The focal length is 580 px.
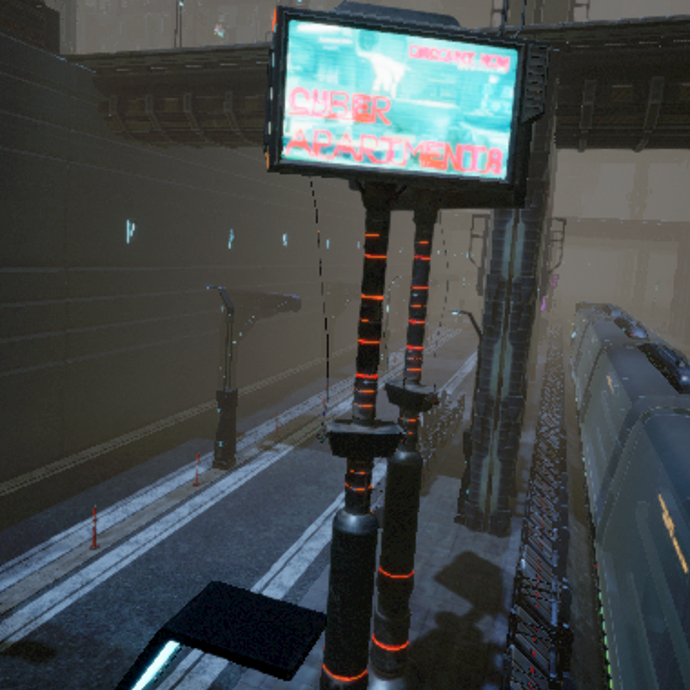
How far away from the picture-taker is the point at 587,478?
15276 mm

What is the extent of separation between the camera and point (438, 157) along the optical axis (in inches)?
232

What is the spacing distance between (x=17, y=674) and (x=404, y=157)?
9.96m

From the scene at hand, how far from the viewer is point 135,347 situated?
20.7 meters

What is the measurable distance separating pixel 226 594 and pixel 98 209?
60.2 feet

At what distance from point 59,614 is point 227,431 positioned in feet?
24.8

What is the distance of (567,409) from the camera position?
3101 cm

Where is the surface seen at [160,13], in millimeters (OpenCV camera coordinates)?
(-20065, -36156, 60917)

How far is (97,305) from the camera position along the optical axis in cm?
1859

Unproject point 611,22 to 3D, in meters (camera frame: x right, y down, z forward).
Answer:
(5.46, -6.65, 11.62)

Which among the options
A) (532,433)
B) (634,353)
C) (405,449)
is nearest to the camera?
(405,449)

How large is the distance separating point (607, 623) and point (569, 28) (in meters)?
11.5

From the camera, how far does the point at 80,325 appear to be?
18.3m

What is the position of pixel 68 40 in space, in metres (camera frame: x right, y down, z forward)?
(-14.48, -15.96, 29.32)

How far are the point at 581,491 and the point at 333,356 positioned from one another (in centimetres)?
1994

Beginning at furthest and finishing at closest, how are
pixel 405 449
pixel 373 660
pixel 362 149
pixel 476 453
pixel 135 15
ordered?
1. pixel 135 15
2. pixel 476 453
3. pixel 373 660
4. pixel 405 449
5. pixel 362 149

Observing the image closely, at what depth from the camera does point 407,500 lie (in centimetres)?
919

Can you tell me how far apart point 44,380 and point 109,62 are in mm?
9622

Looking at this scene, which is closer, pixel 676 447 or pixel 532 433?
pixel 676 447

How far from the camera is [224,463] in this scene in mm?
18131

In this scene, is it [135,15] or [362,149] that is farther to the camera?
[135,15]

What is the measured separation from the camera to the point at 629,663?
769cm

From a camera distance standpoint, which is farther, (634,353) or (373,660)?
(634,353)
